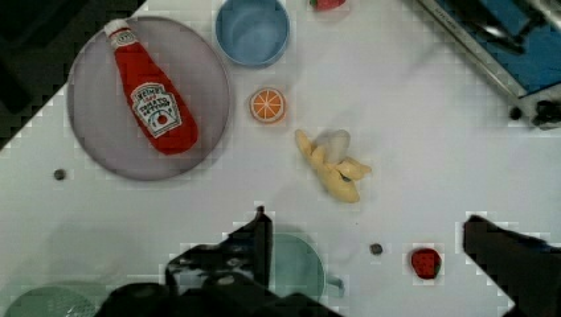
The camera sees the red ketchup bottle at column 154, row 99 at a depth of 20.8in.
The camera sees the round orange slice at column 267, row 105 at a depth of 23.5in.
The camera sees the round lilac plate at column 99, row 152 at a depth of 23.1in.
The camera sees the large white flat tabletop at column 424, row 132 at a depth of 24.6in.
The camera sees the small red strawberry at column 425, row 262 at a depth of 23.8in.
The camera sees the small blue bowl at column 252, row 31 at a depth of 23.6in.
